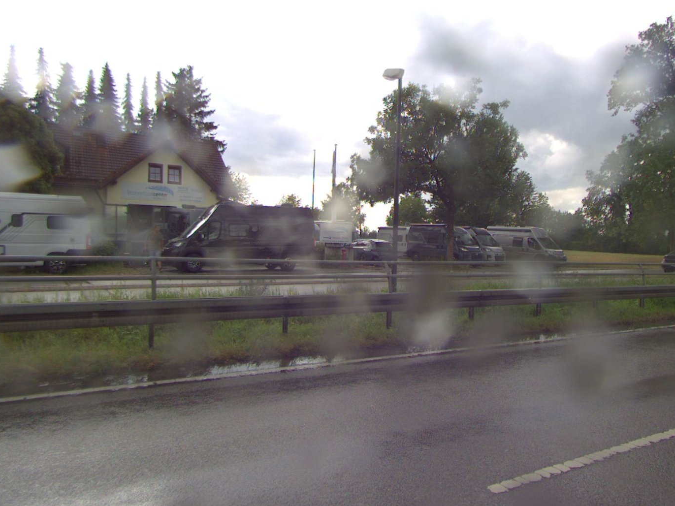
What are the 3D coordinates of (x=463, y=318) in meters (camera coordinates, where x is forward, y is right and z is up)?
(9.42, 2.48, -1.23)

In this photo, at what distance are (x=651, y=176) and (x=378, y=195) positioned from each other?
2780 centimetres

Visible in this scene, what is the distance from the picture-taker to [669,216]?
4336 centimetres

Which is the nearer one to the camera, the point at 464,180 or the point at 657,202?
the point at 464,180

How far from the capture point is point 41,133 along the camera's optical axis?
21150 mm

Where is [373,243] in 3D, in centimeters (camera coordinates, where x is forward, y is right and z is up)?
(2728, 205, 52)

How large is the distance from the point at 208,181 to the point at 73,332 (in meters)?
25.9

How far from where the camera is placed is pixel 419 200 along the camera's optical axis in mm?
44788

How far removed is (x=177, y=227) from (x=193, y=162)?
6036 millimetres

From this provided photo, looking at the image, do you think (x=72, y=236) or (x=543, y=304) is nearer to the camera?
(x=543, y=304)

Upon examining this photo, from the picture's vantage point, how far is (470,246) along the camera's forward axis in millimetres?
29061

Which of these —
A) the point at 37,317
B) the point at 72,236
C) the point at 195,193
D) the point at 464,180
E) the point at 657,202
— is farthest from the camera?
the point at 657,202

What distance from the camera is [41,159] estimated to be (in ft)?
68.2

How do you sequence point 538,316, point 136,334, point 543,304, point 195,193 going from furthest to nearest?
point 195,193, point 543,304, point 538,316, point 136,334

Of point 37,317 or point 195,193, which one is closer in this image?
point 37,317

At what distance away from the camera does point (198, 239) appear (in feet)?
63.3

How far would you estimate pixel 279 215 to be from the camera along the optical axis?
69.1 feet

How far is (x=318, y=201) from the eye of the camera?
73.6 m

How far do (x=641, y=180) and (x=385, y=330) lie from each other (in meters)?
47.1

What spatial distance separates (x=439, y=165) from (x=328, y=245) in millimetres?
6952

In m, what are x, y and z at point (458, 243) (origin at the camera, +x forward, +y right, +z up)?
(29.07, 7.35, 0.56)

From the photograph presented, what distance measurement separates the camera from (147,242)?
18.8m

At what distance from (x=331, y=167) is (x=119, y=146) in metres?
15.1
